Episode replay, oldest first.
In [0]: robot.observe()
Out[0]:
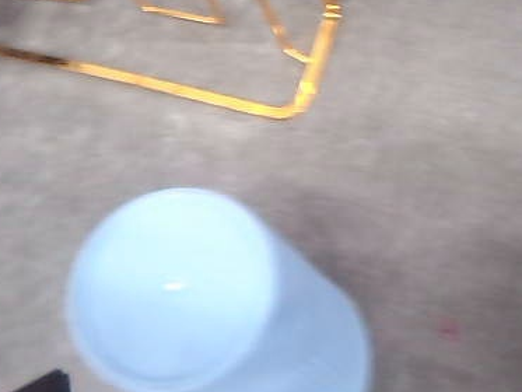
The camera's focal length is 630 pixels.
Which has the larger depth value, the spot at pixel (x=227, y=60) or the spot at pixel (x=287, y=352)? spot at pixel (x=227, y=60)
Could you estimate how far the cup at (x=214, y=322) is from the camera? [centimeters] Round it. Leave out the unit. 16
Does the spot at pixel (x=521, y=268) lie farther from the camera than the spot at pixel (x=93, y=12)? nope
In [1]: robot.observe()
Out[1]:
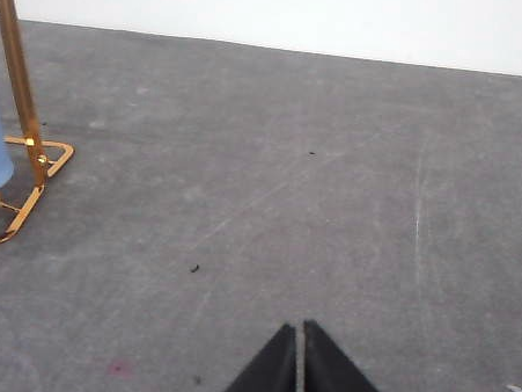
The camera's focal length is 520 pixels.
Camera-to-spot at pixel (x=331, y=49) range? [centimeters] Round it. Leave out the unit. 69
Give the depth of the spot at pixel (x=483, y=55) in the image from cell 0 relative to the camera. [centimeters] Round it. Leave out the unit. 29
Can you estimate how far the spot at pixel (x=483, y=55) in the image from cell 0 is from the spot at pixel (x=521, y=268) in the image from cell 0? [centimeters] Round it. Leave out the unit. 10
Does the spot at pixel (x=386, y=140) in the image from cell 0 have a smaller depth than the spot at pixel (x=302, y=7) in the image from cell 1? yep
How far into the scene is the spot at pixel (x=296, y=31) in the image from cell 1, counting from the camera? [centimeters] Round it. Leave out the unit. 68
